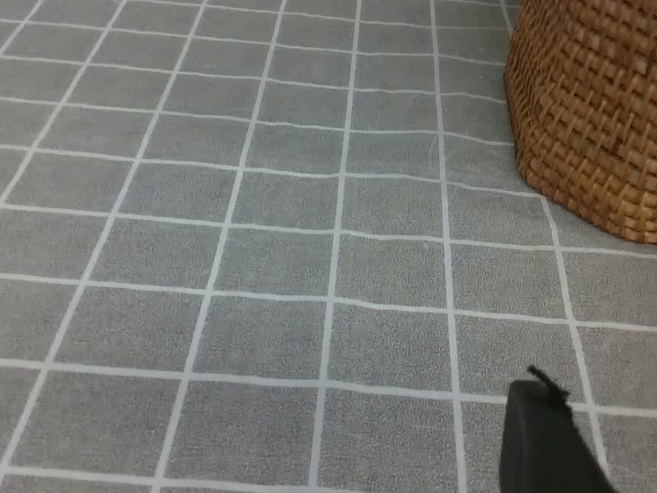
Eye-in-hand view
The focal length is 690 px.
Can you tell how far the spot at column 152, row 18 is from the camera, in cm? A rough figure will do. 40 centimeters
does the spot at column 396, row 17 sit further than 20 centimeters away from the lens Yes
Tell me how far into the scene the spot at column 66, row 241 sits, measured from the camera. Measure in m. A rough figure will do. 0.27 meters
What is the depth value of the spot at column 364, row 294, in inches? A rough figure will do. 10 inches
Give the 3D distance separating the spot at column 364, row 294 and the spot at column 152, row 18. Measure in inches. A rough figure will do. 9 inches
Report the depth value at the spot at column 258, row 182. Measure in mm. 305 millimeters
